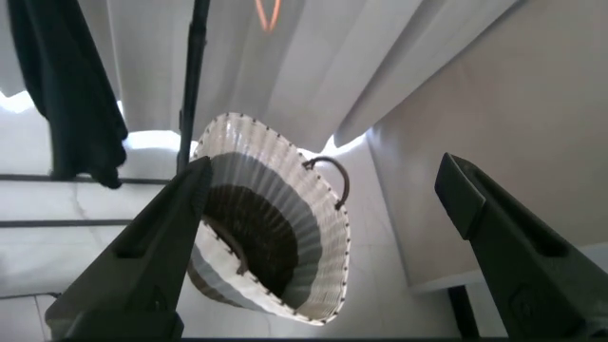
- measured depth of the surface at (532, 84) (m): 0.950
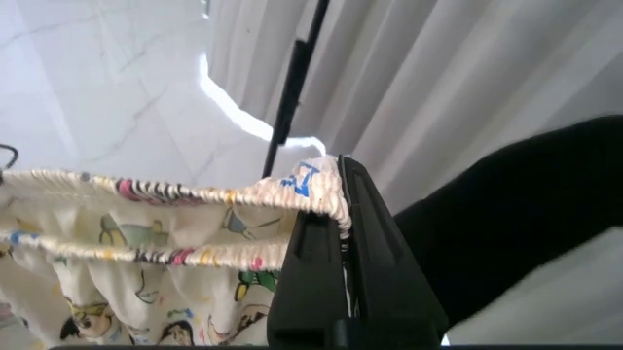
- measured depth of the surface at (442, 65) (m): 0.870
